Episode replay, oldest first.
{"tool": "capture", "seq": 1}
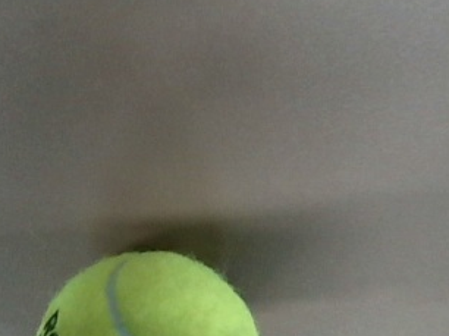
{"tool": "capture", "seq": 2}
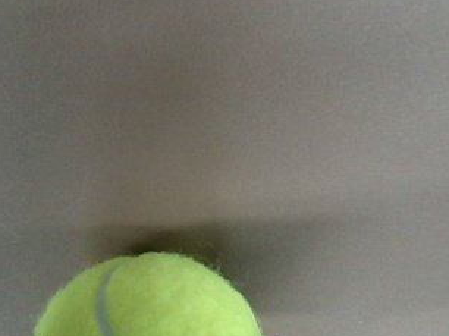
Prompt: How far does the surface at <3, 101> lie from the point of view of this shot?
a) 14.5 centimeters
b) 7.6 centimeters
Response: a

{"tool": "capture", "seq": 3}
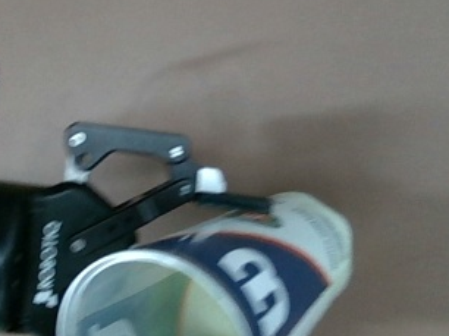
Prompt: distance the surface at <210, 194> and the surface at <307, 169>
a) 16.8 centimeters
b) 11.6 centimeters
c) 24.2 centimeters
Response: b

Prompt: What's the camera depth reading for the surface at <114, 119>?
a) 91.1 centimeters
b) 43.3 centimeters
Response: b

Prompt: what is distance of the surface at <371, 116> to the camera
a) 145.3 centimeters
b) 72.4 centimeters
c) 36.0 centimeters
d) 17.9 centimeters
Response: c

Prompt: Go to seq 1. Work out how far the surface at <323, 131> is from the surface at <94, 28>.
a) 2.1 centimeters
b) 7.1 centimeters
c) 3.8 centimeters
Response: b

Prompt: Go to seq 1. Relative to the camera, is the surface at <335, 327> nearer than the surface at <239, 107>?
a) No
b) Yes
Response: a

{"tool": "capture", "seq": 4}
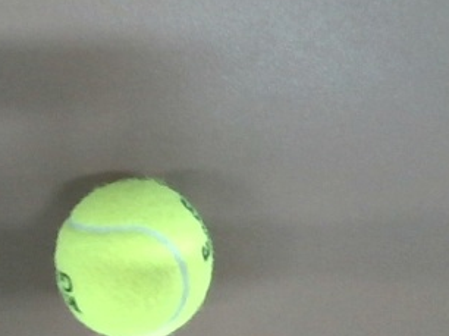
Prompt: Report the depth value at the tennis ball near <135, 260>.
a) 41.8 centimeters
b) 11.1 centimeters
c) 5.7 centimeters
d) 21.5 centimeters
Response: d

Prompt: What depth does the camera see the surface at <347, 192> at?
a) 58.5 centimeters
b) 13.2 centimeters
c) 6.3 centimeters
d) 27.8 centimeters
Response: d

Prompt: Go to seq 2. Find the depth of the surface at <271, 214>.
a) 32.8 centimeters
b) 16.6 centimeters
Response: b

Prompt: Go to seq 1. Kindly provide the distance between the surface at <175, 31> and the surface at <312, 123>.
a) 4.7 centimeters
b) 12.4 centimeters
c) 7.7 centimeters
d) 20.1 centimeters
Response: a

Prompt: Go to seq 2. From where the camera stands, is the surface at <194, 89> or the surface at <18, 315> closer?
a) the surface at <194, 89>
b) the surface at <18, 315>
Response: a

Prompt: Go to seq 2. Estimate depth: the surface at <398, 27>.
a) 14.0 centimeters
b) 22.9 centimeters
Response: a

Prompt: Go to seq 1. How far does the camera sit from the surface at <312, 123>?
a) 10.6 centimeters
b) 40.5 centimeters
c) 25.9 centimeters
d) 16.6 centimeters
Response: d

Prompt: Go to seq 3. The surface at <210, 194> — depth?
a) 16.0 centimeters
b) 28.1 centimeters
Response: b

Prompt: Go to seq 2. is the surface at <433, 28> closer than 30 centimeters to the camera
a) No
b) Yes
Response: b

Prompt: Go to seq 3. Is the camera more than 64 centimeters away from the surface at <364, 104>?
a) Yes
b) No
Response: b

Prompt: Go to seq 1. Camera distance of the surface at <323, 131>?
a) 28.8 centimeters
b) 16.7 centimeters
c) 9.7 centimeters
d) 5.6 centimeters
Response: b

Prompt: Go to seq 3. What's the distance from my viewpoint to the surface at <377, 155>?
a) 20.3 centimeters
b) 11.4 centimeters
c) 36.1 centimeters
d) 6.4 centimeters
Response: c

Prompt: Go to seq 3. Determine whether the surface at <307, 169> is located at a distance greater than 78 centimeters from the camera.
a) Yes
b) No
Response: b

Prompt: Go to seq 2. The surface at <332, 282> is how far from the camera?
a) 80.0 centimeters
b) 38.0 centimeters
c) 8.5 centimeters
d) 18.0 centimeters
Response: d

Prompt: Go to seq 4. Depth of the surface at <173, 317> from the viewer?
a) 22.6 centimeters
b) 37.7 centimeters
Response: a

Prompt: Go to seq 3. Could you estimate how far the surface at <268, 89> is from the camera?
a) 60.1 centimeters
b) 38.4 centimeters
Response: b

